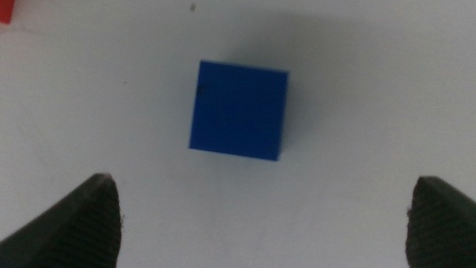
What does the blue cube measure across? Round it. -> 5 centimeters
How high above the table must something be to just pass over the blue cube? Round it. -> 6 centimeters
